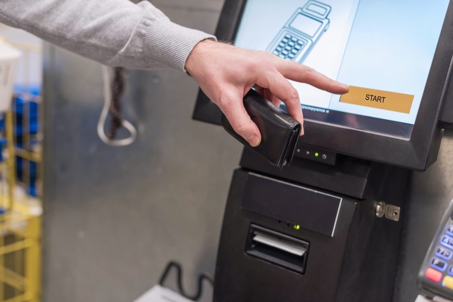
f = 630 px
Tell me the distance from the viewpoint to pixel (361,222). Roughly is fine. 70 centimeters
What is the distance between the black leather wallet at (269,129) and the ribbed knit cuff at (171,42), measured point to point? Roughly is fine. 16 centimeters
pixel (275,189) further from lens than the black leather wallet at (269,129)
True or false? true
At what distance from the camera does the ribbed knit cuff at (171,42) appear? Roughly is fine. 70 centimeters
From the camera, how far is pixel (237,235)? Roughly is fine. 76 centimeters
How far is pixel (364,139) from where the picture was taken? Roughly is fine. 68 centimeters
